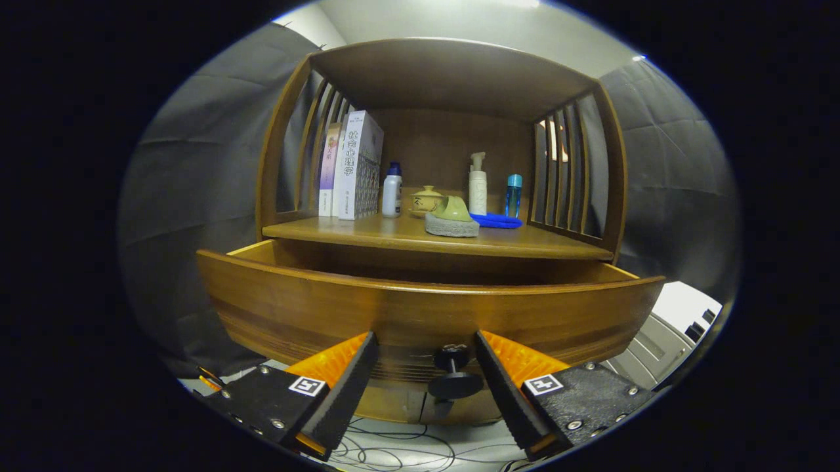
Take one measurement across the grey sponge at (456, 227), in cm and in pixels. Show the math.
Real size ≈ 7.4 cm
Edge pixels: (425, 222), (478, 231)
Size in pixels = √((478 − 425)² + (231 − 222)²) = 54 px
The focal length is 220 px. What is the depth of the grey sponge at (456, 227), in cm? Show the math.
Distance from the camera = focal length × real size / size in pixels = 220 × 7.4 / 54 = 30.1 cm
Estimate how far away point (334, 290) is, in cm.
14.0
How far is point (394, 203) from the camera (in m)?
0.443
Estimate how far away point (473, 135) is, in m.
0.518
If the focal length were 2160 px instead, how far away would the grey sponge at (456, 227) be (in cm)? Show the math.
Distance from the camera = focal length × real size / size in pixels = 2160 × 7.4 / 54 = 296.0 cm
